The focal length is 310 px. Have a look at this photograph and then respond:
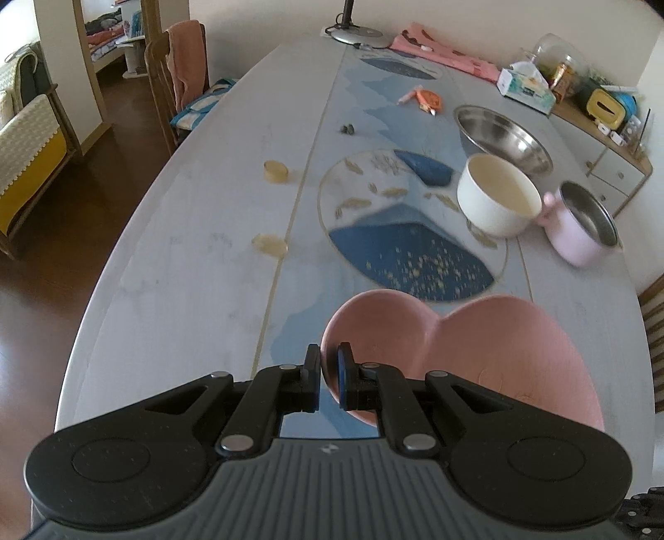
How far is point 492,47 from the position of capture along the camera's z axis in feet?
2.619

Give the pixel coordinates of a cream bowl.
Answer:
[498, 199]

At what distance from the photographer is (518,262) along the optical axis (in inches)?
13.64

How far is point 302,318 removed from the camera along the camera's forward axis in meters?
0.281

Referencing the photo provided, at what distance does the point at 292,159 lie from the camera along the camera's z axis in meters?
0.393

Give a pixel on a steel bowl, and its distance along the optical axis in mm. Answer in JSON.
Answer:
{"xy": [502, 137], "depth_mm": 454}

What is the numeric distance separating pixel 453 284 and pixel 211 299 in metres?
0.249

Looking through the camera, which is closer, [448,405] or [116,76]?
[448,405]

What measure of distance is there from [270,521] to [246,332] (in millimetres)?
238

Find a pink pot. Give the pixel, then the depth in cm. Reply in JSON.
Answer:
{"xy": [581, 232], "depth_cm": 29.9}

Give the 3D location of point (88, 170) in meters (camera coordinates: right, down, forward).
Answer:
(-1.492, -0.664, 1.416)

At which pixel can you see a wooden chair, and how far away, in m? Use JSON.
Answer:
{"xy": [157, 54], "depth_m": 0.664}

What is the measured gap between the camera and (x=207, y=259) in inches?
11.85

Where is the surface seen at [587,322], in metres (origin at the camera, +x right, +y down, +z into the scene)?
(0.353, 0.062, 0.310)

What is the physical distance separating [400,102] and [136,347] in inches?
22.84

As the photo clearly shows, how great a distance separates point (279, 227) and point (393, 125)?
295 millimetres

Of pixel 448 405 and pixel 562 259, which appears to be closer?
pixel 448 405

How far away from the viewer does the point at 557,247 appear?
34.9cm

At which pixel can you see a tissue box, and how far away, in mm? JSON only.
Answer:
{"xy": [525, 87], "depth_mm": 615}

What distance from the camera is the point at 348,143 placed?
42.6 cm

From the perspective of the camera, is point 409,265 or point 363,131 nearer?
point 409,265

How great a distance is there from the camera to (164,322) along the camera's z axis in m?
0.261

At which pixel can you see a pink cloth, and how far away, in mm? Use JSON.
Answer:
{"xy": [444, 54], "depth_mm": 777}
